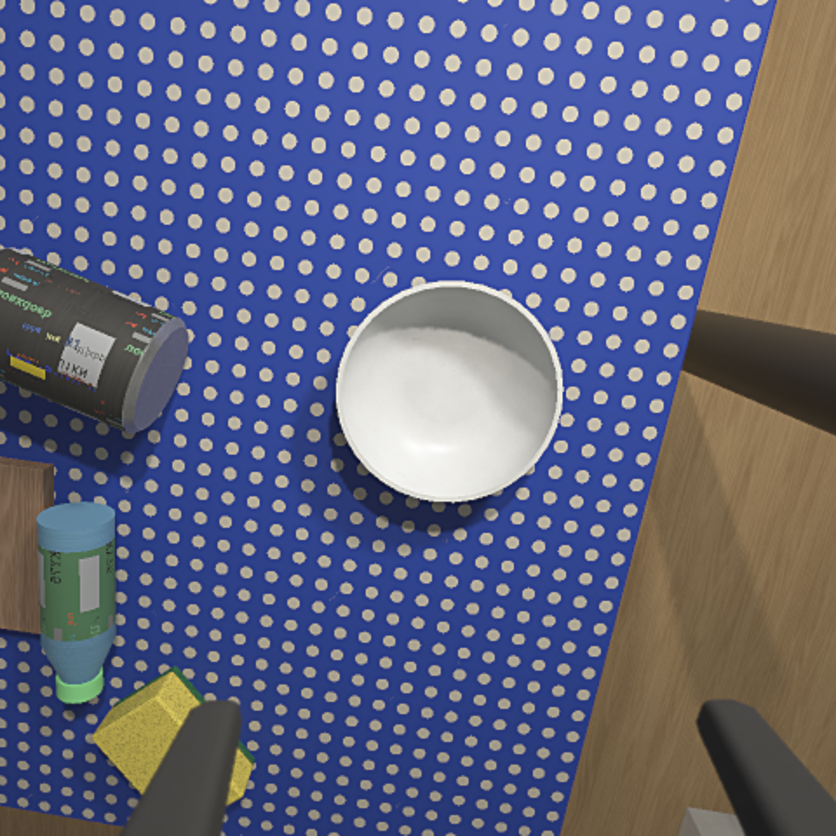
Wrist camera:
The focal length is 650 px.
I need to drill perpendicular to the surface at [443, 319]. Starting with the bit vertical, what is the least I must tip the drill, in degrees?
33
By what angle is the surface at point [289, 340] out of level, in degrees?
0
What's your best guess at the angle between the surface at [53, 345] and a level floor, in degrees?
8
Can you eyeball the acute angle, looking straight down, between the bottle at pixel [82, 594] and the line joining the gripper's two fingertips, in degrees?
84
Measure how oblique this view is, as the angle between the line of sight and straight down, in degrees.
14
